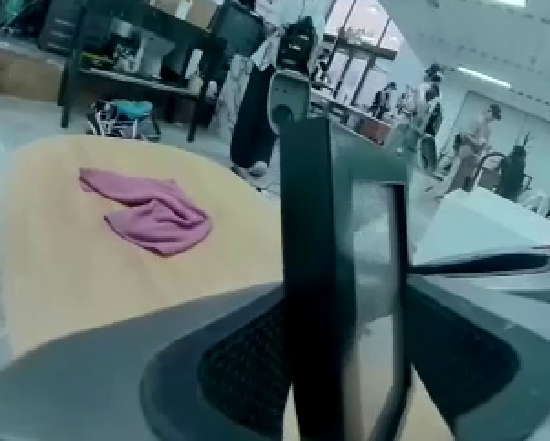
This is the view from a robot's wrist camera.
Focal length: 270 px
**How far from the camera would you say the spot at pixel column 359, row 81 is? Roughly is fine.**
417 centimeters.

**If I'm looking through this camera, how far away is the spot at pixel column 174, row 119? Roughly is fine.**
Estimated at 245 centimeters.

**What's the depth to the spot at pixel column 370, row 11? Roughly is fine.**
It's roughly 375 centimeters from the lens.

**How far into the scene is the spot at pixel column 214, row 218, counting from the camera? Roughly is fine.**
It's roughly 51 centimeters from the lens.

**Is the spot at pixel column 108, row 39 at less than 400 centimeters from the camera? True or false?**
True.

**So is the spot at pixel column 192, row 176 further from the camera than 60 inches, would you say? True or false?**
False.

